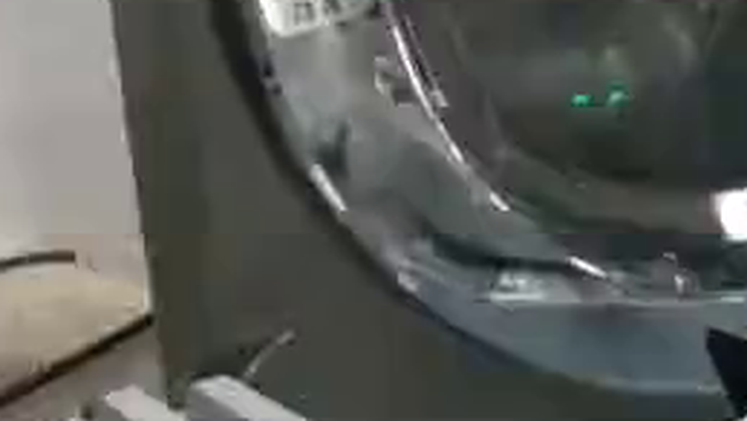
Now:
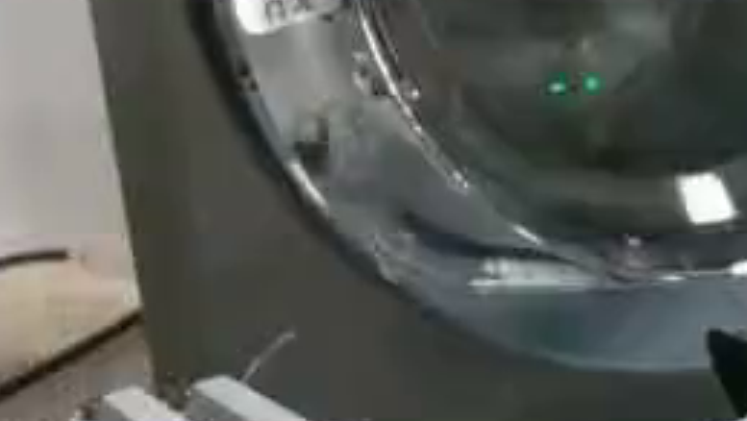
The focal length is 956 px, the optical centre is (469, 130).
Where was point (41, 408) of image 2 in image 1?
[48, 411]
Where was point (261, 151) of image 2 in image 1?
[283, 155]
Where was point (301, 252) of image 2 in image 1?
[320, 262]
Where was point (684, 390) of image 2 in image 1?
[705, 409]
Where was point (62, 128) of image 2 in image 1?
[71, 129]
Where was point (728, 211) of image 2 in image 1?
out of view
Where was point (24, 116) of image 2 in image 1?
[34, 117]
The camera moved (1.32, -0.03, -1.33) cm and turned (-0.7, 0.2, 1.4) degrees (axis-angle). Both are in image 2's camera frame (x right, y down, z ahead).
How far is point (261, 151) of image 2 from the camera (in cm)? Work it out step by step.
Match in image 1: (283, 155)
Lens distortion: small
Without the rotation = (283, 155) rotated by (0.7, -0.2, -1.4) degrees = (280, 148)
Shift in x = 280 - 261 = 19 px
Pixels from centre = 280 - 469 = -189 px
Depth = (focal length * move right - pixels from centre * move ahead) / shift = (956 * 1.32 - (-189) * (-1.33)) / 19 = (1261.92 - 251.37) / 19 = 1010.55 / 19 = 53.2 cm
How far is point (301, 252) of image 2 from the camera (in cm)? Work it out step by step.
Match in image 1: (320, 262)
Lens distortion: small
Without the rotation = (320, 262) rotated by (0.7, -0.2, -1.4) degrees = (320, 254)
Shift in x = 320 - 301 = 19 px
Pixels from centre = 320 - 469 = -149 px
Depth = (focal length * move right - pixels from centre * move ahead) / shift = (956 * 1.32 - (-149) * (-1.33)) / 19 = (1261.92 - 198.17) / 19 = 1063.75 / 19 = 56.0 cm
